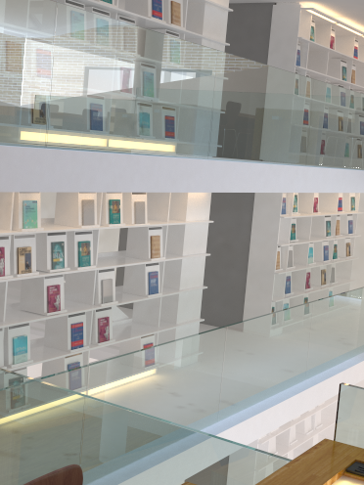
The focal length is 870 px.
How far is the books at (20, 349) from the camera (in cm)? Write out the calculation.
Edge pixels: (20, 334), (19, 363)
Physical size: about 21.1 cm
Apparent size = sqrt((20 - 19)^2 + (363 - 334)^2) = 29 px
Distance = focal length * physical size / apparent size = 870 * 21.1 / 29 = 633.0 cm
